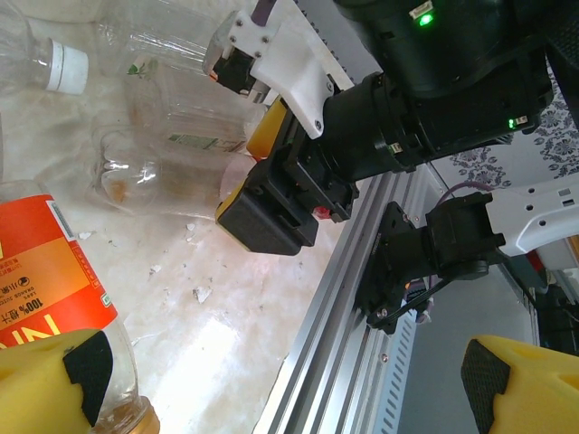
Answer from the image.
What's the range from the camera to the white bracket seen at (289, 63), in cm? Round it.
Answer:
The depth is 19 cm.
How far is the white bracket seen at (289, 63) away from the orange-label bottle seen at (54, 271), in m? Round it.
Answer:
Estimated: 0.16 m.
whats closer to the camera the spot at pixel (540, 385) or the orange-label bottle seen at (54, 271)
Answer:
The spot at pixel (540, 385), it seems.
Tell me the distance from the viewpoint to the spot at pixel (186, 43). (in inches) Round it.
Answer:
Maybe 13 in.
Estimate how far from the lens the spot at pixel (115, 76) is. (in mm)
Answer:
Looks like 296 mm.
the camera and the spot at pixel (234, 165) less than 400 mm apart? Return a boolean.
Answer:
true
